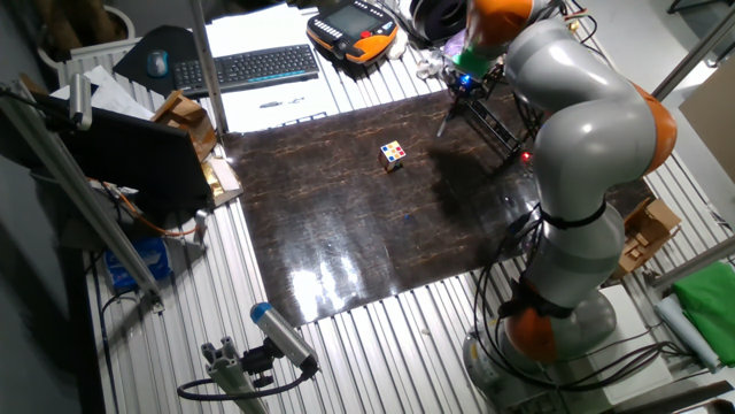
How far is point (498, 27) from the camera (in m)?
1.017
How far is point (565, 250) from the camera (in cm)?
87.5
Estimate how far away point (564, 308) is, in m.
0.915
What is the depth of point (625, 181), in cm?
80.0
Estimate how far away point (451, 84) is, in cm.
136.0
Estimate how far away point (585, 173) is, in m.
0.768
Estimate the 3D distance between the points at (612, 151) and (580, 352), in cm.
40.6
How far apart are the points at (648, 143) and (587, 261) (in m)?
0.217
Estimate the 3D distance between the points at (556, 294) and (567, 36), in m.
0.446
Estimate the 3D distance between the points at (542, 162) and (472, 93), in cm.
60.3
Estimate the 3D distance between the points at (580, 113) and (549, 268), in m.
0.281
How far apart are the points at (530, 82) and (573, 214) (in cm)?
24.0
